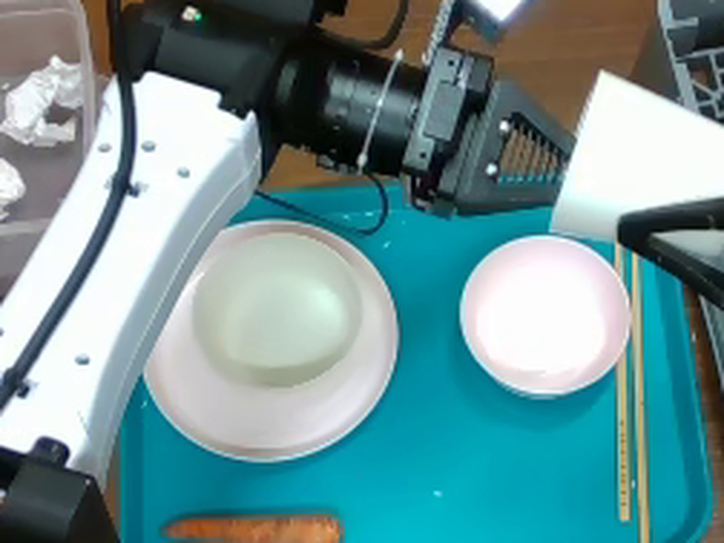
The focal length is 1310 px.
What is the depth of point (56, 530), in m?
0.443
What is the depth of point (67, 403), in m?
0.467
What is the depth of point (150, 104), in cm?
53.8
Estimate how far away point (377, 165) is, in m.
0.646
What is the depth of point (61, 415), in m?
0.465
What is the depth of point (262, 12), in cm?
56.9
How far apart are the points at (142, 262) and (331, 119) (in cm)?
16.5
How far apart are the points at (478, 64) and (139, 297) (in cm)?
20.8
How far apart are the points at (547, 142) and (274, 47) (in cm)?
16.5
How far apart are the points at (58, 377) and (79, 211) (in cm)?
7.5
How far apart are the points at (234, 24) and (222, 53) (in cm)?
1.7
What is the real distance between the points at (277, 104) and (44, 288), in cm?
14.2
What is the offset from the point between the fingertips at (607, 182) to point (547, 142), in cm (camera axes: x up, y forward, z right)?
2.1, 0.5, -3.0
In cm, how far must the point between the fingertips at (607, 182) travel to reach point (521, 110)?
5.7
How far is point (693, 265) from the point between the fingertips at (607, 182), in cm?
7.4
